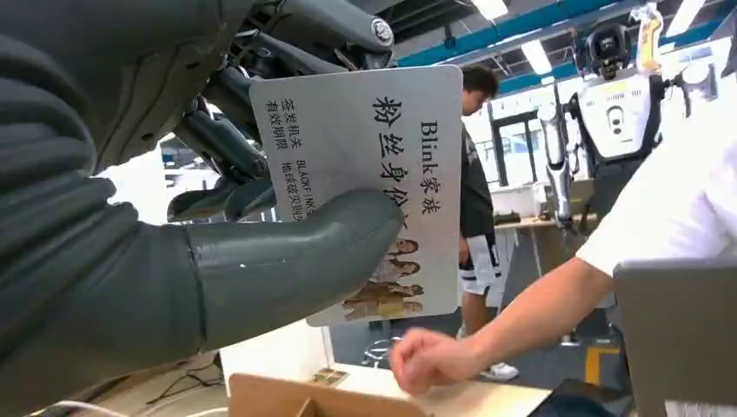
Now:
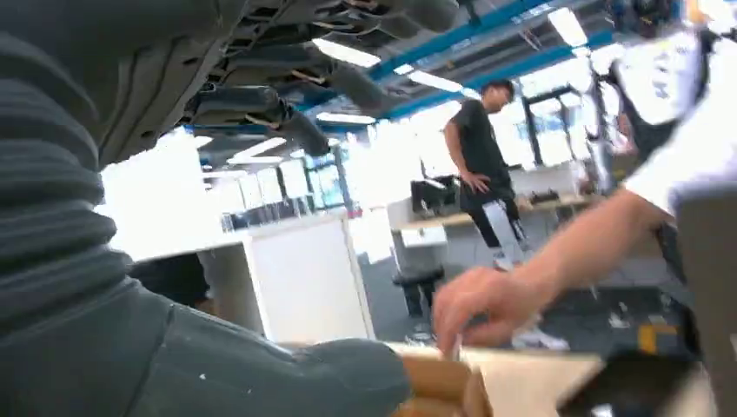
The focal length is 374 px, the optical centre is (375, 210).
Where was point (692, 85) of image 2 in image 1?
[643, 126]
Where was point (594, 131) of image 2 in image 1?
[555, 159]
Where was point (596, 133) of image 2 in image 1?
[557, 161]
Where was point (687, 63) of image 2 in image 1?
[640, 105]
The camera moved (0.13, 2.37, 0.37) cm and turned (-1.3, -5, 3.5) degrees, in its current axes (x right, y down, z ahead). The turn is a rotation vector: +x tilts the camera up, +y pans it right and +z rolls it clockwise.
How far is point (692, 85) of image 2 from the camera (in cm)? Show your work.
Match in image 1: (643, 126)
Lens distortion: small
Corrected for the turn = (643, 126) rotated by (1.3, 5, -3.5) degrees = (691, 92)
Disparity in y = 92 - 85 = 7 px, too small to triangulate
Depth ≈ 136.5 cm
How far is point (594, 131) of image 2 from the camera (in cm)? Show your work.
Match in image 1: (555, 159)
Lens distortion: small
Corrected for the turn = (555, 159) rotated by (1.3, 5, -3.5) degrees = (594, 135)
Disparity in y = 135 - 131 = 4 px, too small to triangulate
Depth ≈ 161.5 cm
